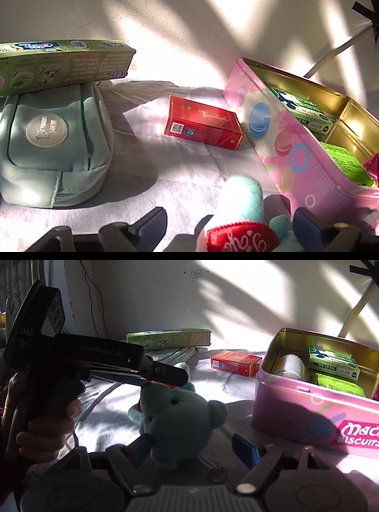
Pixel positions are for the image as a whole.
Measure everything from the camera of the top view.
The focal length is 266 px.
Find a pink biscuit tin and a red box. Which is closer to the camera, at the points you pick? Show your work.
Pink biscuit tin: pixel (307, 163), depth ≈ 25.2 cm
Red box: pixel (204, 121), depth ≈ 29.3 cm
Comparison: 25.2 < 29.3
Closer: pink biscuit tin
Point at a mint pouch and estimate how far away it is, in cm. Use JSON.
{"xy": [52, 142], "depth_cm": 16.1}
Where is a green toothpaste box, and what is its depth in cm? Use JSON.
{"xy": [48, 68], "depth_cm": 20.0}
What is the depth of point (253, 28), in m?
0.414
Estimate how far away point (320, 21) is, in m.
0.429
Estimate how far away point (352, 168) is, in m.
0.348
